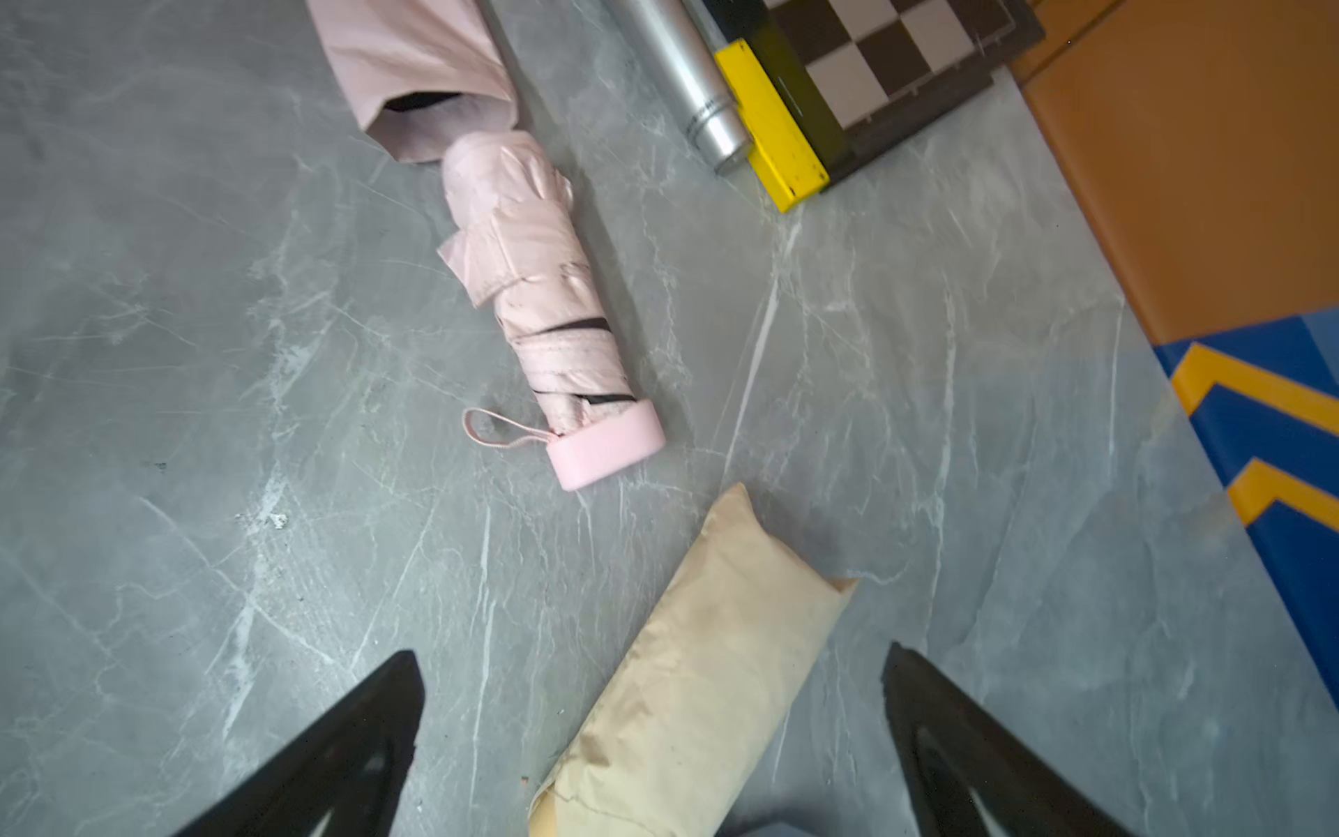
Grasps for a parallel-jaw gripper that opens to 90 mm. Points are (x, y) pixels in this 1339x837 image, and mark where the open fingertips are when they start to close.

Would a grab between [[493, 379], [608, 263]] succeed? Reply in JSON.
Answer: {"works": true}

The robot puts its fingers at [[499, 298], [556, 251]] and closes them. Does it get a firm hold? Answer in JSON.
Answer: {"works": false, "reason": "too_narrow"}

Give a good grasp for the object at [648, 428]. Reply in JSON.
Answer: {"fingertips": [[475, 347], [614, 299]]}

